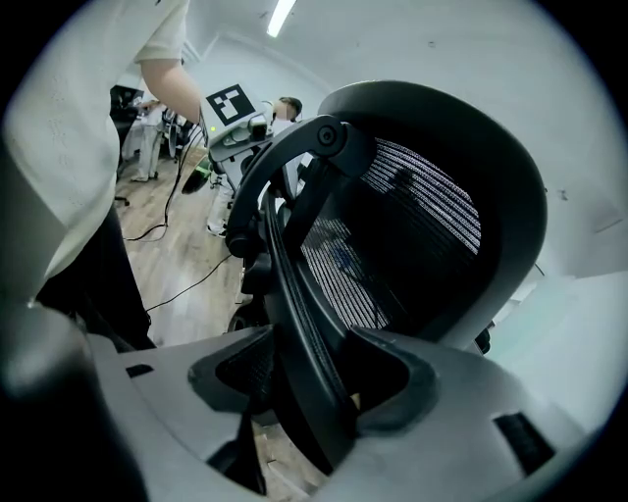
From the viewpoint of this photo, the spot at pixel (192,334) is 693mm away.
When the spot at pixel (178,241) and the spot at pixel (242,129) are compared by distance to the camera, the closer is the spot at pixel (242,129).
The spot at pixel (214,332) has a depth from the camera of 795mm.
